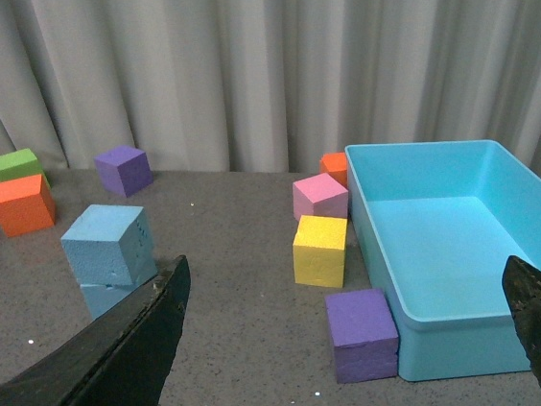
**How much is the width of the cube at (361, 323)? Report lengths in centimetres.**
about 5.8 centimeters

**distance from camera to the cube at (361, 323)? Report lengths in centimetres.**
about 34.8 centimeters

